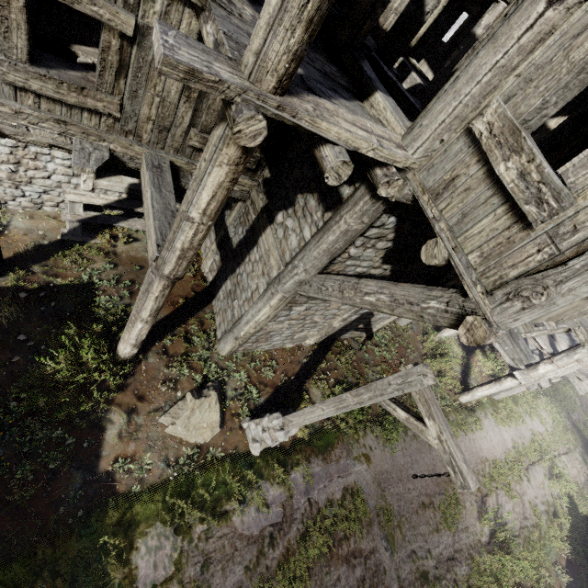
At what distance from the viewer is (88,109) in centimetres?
448

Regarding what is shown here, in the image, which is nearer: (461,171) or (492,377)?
(461,171)

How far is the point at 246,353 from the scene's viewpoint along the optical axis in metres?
8.10

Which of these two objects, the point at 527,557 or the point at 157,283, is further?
the point at 527,557

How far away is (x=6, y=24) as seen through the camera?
3.44 m

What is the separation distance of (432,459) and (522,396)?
848 centimetres

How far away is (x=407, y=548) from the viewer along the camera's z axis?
7.29 m

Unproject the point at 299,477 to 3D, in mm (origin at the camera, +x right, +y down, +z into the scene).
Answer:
(119, 4315, 6922)

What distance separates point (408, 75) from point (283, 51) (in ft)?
29.5

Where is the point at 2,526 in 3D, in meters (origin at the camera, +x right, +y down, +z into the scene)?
(-4.82, 3.85, 4.86)

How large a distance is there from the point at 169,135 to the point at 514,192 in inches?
204

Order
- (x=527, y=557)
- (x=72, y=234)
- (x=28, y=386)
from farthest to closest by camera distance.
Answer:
(x=527, y=557)
(x=72, y=234)
(x=28, y=386)

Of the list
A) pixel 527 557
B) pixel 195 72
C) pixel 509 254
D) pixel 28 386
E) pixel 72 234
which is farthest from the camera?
pixel 527 557

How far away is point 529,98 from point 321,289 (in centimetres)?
331

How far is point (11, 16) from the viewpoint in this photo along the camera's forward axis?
339 centimetres

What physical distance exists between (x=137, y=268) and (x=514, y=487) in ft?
46.8

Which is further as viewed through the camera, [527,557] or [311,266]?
[527,557]

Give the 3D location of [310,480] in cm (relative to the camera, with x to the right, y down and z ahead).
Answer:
(40, 437, 688)

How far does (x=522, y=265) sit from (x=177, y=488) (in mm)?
6963

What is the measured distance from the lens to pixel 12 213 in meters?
7.74

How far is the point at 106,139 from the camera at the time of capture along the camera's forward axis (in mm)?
4855

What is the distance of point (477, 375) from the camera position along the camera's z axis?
13.0 meters

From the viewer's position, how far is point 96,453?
5.72 meters
